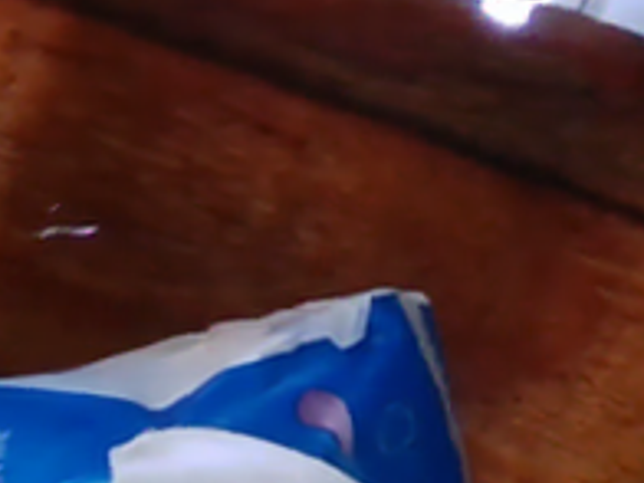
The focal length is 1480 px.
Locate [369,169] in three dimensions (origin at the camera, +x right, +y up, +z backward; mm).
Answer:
(17, 26, -545)

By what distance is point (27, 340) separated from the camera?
55.2 centimetres

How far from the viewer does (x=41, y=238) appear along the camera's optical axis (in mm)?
554

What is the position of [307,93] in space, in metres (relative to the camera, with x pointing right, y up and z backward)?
(-0.005, 0.054, -0.549)

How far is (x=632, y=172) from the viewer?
1.762ft

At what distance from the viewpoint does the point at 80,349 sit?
549 mm

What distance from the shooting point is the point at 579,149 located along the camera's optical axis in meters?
0.539

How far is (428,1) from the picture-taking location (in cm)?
54.8

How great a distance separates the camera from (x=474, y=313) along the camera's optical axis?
538 mm

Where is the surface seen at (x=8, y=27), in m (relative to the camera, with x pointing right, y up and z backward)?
(-0.118, 0.080, -0.561)

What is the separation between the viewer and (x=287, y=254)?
21.49 inches

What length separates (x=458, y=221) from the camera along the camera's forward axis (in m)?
0.541
